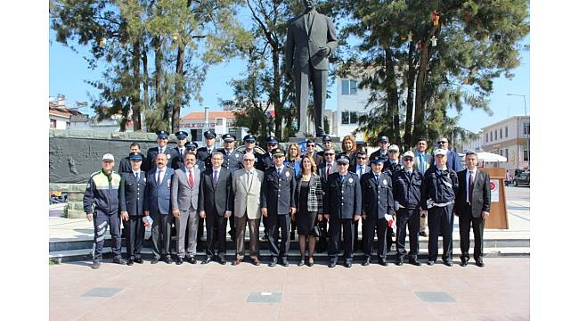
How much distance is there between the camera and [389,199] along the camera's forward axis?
7082mm

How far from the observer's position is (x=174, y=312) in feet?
16.0

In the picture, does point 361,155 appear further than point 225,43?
No

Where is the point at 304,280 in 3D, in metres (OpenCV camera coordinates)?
(0.19, 1.58, 6.18)

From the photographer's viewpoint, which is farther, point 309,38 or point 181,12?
point 181,12

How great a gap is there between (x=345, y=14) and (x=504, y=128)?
171 feet

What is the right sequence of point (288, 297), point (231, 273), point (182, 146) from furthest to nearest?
1. point (182, 146)
2. point (231, 273)
3. point (288, 297)

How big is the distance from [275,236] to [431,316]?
3.01 meters

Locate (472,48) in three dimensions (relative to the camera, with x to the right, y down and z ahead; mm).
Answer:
(7277, -4444, 18578)

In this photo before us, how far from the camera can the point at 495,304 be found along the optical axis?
16.7ft

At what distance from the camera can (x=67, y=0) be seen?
18.2m

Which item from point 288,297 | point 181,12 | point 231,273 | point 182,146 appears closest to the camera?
point 288,297

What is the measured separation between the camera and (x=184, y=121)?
54.4m

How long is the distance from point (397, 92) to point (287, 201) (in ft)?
48.3

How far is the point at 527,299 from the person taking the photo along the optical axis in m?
5.29

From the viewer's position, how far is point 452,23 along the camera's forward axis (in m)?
18.1

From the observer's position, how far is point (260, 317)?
4695 mm

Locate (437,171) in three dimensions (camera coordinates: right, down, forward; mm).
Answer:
(2262, 170, 7129)

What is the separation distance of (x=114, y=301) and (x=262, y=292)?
168 cm

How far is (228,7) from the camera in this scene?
2108 centimetres

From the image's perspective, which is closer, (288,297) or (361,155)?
(288,297)

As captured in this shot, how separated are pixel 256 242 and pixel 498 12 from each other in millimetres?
13696

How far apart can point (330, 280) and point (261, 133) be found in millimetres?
17215
